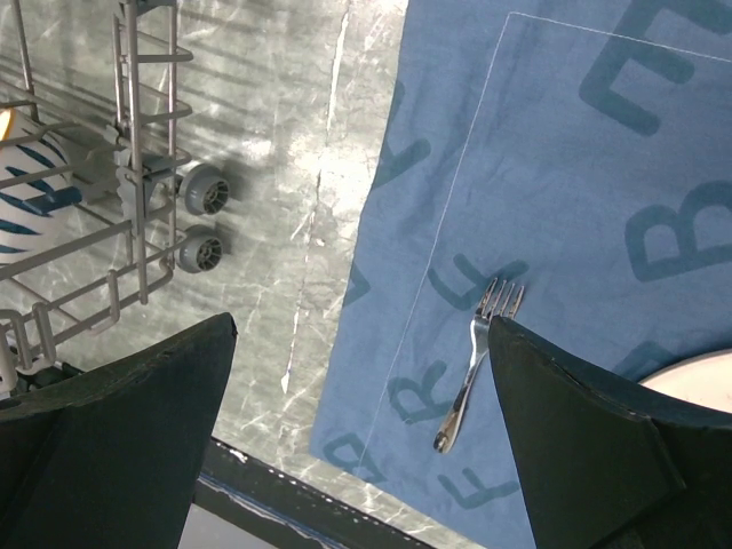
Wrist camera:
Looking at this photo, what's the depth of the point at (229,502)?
About 48.2 centimeters.
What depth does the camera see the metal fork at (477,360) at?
About 29.9 centimeters.
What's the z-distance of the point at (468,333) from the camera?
About 29.3 centimeters.
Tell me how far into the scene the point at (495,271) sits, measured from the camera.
About 26.6 centimeters.
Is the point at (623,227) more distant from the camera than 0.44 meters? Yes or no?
No.
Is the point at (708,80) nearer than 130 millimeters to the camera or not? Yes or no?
No.
